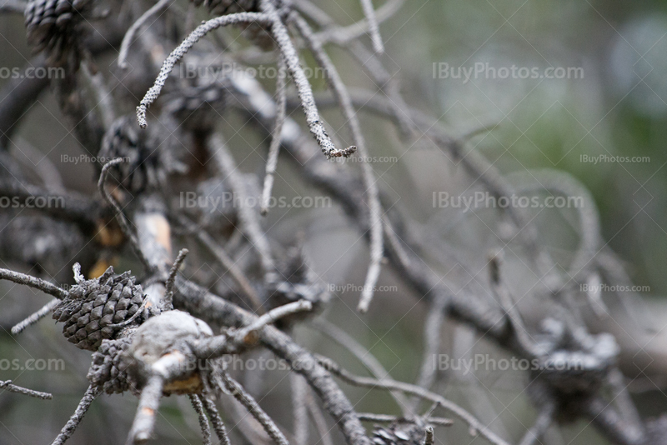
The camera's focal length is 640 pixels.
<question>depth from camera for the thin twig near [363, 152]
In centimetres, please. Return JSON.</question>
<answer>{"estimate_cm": 30.7}</answer>
